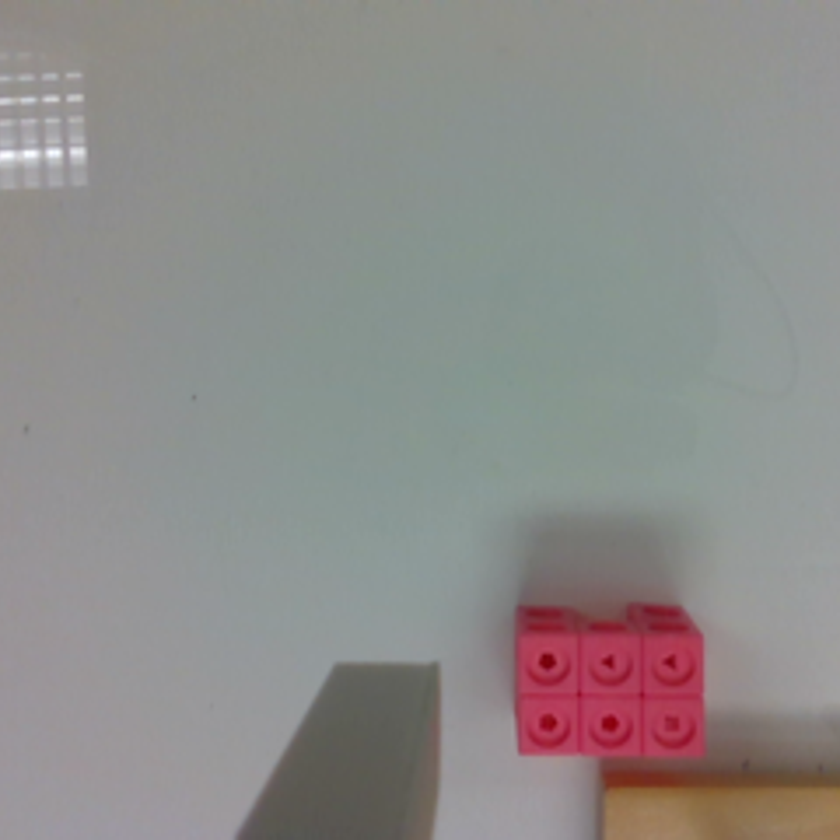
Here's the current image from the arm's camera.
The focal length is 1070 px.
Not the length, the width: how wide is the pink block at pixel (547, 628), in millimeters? 20
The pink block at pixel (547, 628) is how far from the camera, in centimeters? 35
